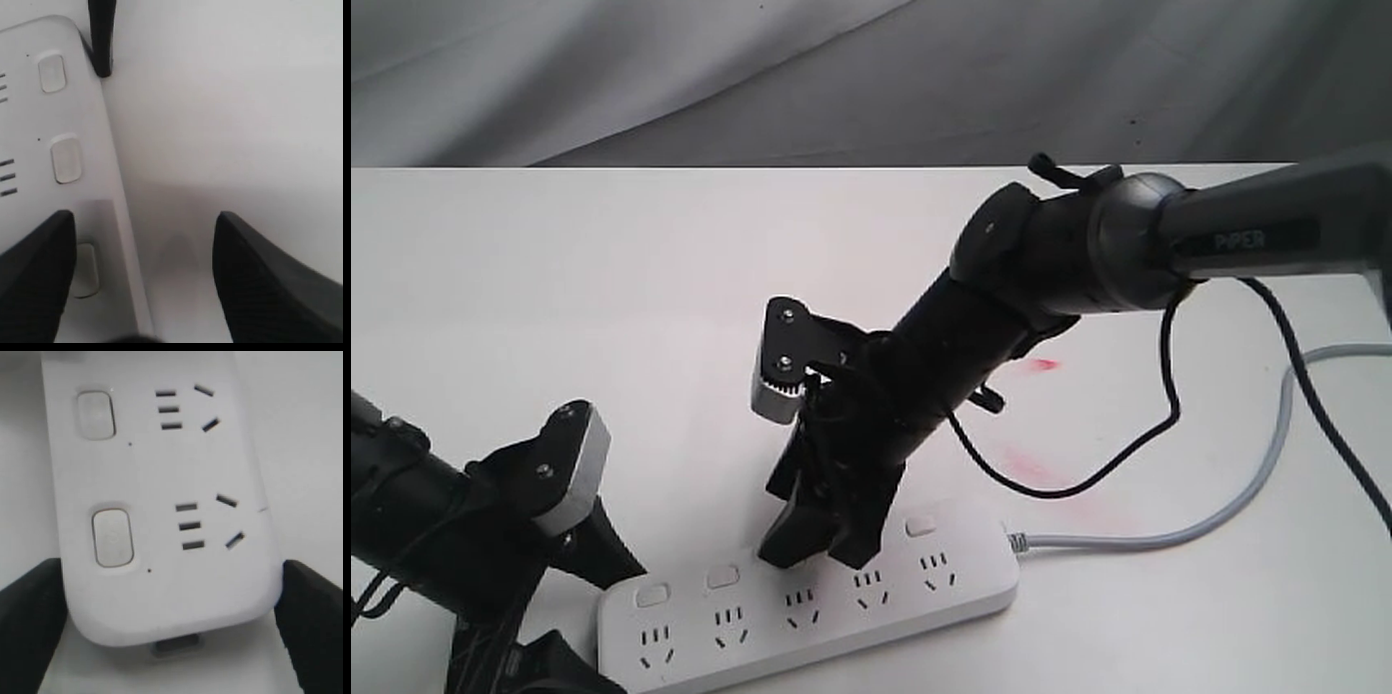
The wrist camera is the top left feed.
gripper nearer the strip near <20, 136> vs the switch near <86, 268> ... switch
